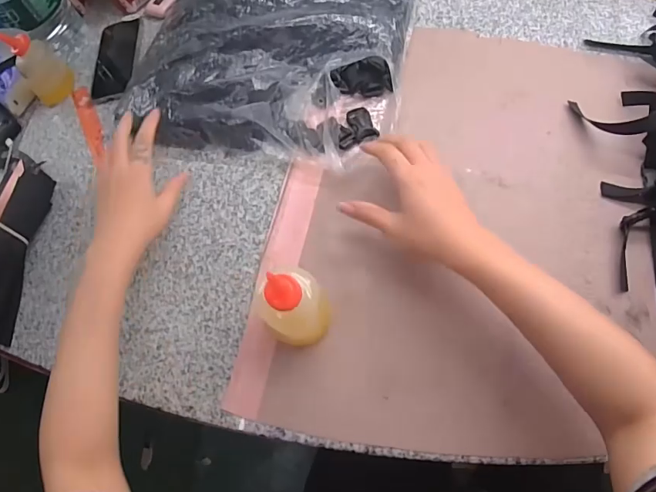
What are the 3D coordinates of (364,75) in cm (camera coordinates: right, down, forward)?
(4.4, -20.7, 54.8)

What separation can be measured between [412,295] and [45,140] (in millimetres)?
543

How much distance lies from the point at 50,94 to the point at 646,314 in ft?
2.813

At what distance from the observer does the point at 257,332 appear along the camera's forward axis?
478mm

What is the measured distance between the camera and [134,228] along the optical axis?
0.434 meters

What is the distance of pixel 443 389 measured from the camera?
0.450m

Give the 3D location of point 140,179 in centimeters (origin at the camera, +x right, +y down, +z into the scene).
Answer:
(-19.0, -6.4, 44.9)

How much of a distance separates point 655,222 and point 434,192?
11.77 inches

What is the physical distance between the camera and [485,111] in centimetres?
54.2

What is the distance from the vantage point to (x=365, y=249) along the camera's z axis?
1.629ft

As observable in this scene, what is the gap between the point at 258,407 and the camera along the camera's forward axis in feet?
1.494

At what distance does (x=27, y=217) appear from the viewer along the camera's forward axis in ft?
1.674

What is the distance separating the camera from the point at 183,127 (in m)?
0.535

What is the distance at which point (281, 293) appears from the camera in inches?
14.85

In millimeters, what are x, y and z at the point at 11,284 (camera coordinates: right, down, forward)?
(-391, 60, 490)
